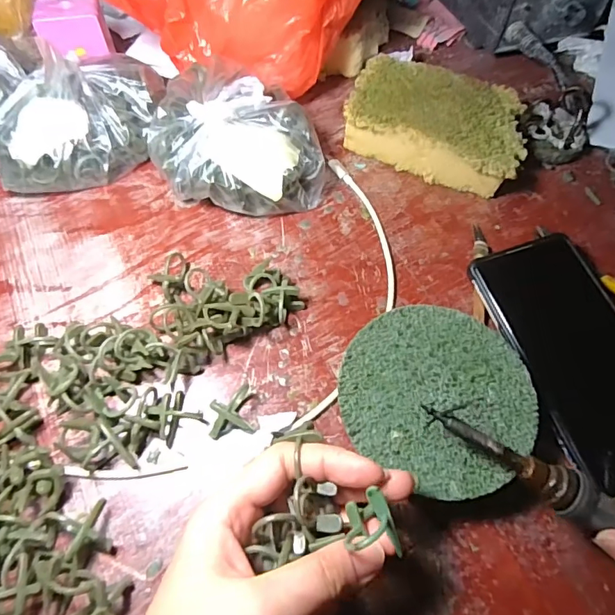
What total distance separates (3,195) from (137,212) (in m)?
0.10

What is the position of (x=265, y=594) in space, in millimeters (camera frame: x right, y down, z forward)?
(-16, 104, 182)

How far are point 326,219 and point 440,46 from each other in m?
0.25

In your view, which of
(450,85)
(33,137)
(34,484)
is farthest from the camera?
(450,85)

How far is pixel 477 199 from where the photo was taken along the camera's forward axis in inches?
14.66

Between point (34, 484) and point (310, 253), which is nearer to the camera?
point (34, 484)

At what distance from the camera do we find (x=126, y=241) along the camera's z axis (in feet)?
1.11

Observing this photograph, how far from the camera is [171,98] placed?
34.1 centimetres

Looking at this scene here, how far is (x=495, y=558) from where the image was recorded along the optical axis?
0.856ft

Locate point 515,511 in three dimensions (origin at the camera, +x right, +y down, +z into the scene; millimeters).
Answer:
(115, 111, 272)

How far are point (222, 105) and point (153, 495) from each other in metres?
0.25

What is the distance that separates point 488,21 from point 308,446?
0.43 metres

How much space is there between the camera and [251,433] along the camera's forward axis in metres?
0.28

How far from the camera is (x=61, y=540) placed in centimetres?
25.5

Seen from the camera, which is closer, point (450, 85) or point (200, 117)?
point (200, 117)

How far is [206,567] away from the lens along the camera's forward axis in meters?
0.20

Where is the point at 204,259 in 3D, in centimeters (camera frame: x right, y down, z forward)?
(-7.5, -3.7, 33.6)

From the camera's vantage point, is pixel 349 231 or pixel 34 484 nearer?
pixel 34 484

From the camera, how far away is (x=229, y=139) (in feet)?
1.06

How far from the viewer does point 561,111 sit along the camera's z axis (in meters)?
0.41

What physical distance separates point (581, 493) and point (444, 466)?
0.06m

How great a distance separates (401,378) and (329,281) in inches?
3.57

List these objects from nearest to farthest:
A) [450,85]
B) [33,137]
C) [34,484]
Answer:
[34,484], [33,137], [450,85]
